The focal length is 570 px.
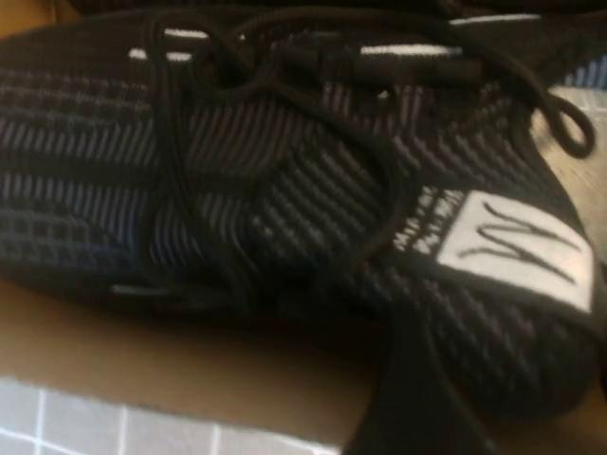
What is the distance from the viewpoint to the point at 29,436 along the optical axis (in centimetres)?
29.8

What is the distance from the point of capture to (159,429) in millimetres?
275

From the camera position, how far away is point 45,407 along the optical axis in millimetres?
293

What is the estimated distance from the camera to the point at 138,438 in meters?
0.279
